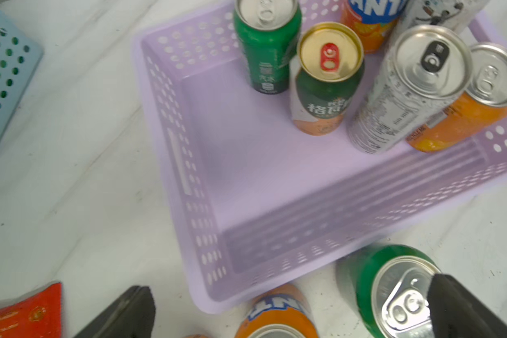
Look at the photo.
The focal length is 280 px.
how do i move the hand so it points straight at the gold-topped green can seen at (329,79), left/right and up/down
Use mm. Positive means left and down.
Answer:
[-45, -28]
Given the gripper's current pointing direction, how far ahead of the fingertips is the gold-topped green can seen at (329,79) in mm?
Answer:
154
